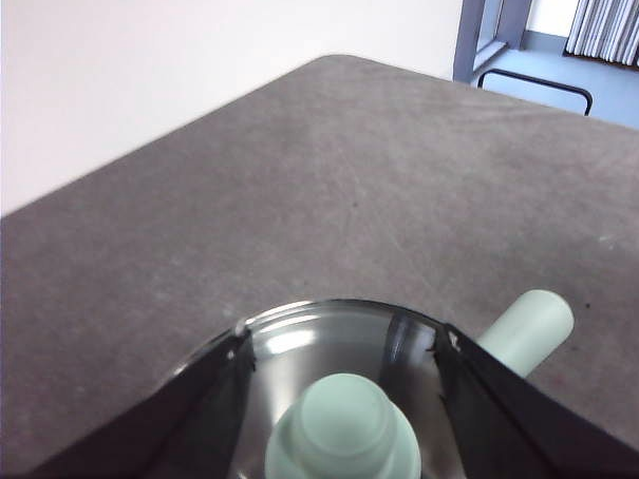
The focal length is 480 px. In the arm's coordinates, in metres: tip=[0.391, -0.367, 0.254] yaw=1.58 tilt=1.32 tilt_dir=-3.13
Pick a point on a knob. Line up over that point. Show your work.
Knob: pixel (343, 437)
Going straight down, the gripper lands at: (354, 421)
Error right in the picture ≈ -0.003 m
Error up in the picture ≈ -0.004 m
Picture right, in the arm's axes = (cos(yaw), sin(yaw)) = (cos(1.58), sin(1.58)) = (-0.009, 1.000)
Picture up, in the arm's axes = (-sin(yaw), cos(yaw)) = (-1.000, -0.009)
Move = error right * picture right + error up * picture up = -0.003 * (-0.009, 1.000) + (-0.004) * (-1.000, -0.009) = (0.004, -0.003) m
Target = tip + move = (0.391, -0.367) + (0.004, -0.003) = (0.395, -0.370) m
Distance to move = sqrt(0.004^2 + (-0.003)^2) = 0.005 m
Already lined up (within 0.02 m)? 0.005 < 0.02, so yes
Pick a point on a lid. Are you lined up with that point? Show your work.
Lid: pixel (318, 342)
Going straight down, the gripper lands at: (354, 421)
Error right in the picture ≈ -0.017 m
Error up in the picture ≈ 0.073 m
Picture right, in the arm's axes = (cos(yaw), sin(yaw)) = (cos(1.58), sin(1.58)) = (-0.009, 1.000)
Picture up, in the arm's axes = (-sin(yaw), cos(yaw)) = (-1.000, -0.009)
Move = error right * picture right + error up * picture up = -0.017 * (-0.009, 1.000) + 0.073 * (-1.000, -0.009) = (-0.073, -0.018) m
Target = tip + move = (0.391, -0.367) + (-0.073, -0.018) = (0.318, -0.385) m
Distance to move = sqrt((-0.073)^2 + (-0.018)^2) = 0.075 m
Lined up (within 0.02 m)? 0.075 >= 0.02, so no
